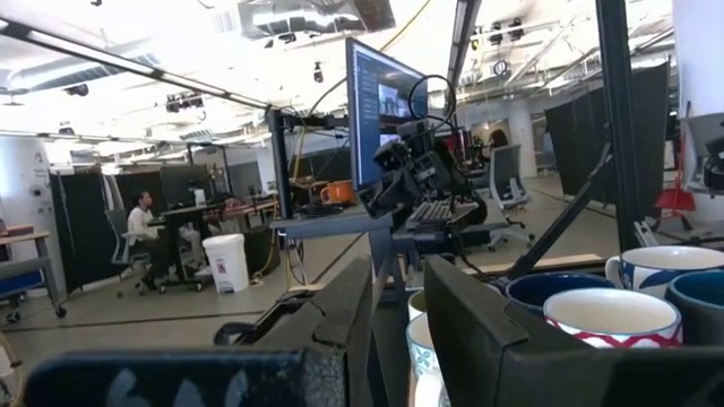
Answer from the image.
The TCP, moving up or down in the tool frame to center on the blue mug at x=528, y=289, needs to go 173 millimetres down.
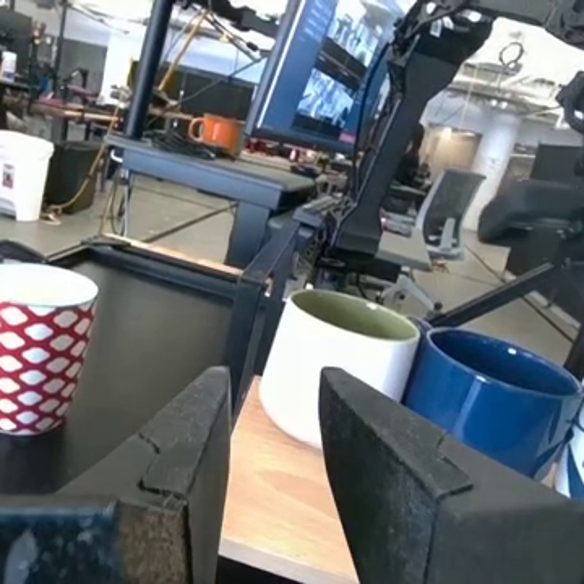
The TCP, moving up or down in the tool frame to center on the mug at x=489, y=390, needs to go 110 millimetres down.
